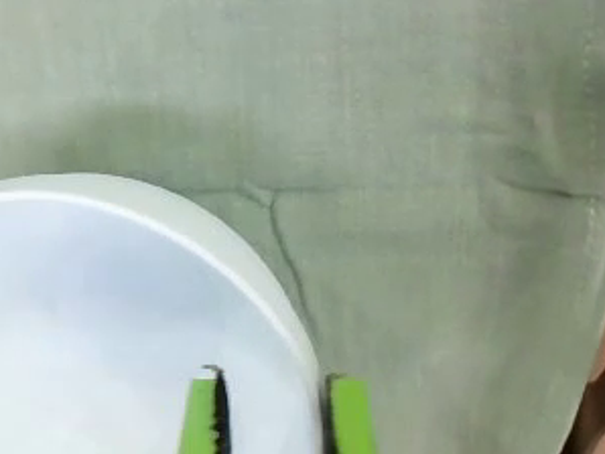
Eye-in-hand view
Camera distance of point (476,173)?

18.6 centimetres

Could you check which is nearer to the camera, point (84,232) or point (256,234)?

Point (84,232)

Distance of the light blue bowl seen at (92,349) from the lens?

17.9 centimetres

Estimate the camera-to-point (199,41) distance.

17.8 centimetres

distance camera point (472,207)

19.0 centimetres

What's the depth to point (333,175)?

18.7 centimetres

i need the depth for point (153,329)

17.8 centimetres

